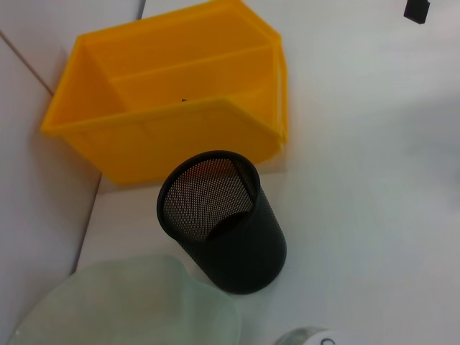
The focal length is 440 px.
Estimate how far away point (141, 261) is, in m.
0.373
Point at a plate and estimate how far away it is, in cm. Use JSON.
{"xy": [123, 305], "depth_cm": 39.0}
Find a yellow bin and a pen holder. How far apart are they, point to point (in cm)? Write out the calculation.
Yellow bin: pixel (172, 122), depth ≈ 39.2 cm
Pen holder: pixel (222, 223), depth ≈ 41.9 cm
Difference across the image ≈ 10.4 cm
Depth difference = 41.9 - 39.2 = 2.7 cm
Total distance = √(difference across the image² + depth difference²) = √(10.4² + 2.7²) = 10.7 cm
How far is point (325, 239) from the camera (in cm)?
38.9
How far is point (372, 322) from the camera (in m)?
0.338
